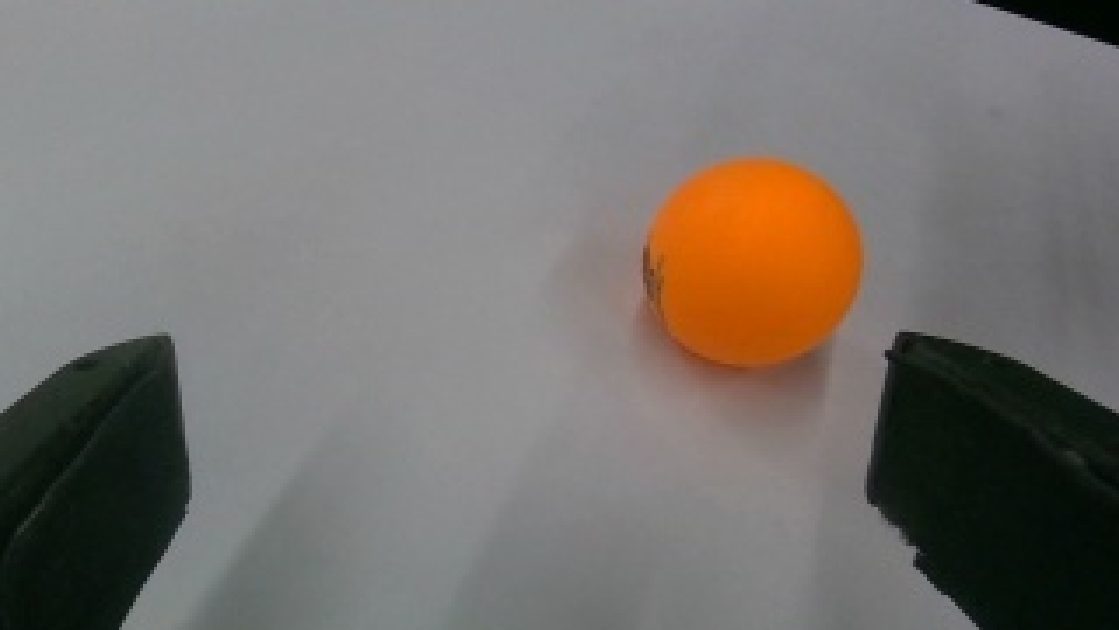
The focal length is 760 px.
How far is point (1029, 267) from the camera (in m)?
0.192
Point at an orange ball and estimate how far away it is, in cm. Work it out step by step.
Position in the image: (753, 257)
Endpoints: (645, 262), (861, 262)
Size in the image = 861 - 645 = 216 px
Real size ≈ 3.8 cm
Depth = focal length * real size / size in the image = 760 * 3.8 / 216 = 13.4 cm
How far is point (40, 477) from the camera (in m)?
0.060
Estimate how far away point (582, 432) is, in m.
0.144
